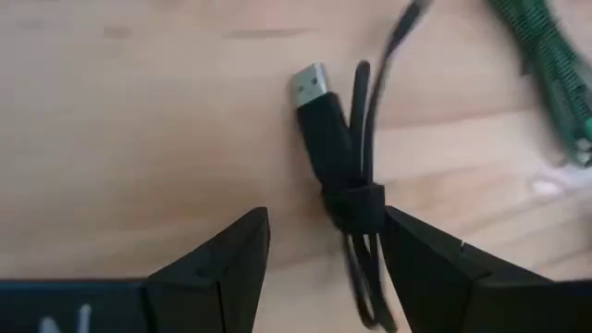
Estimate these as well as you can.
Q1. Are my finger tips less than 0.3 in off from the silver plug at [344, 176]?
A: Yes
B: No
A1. B

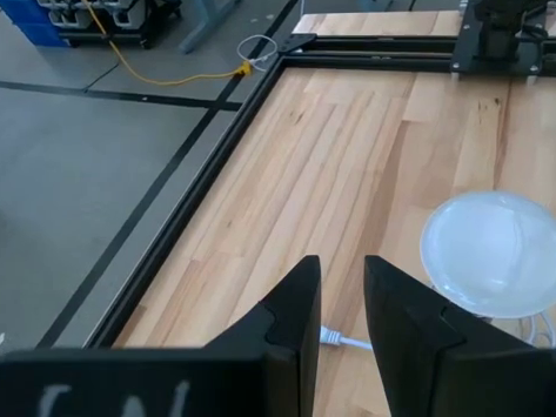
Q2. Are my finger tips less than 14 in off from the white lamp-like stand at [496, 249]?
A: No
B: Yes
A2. B

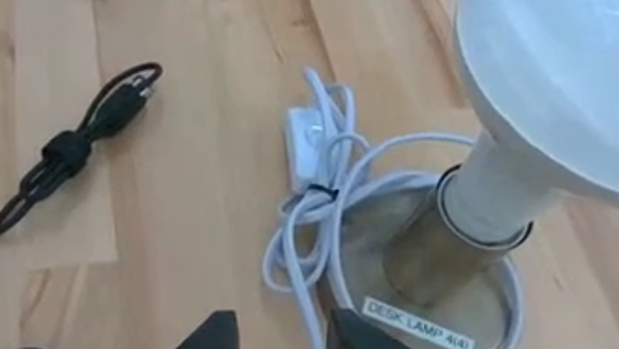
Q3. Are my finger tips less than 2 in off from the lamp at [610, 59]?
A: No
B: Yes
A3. A

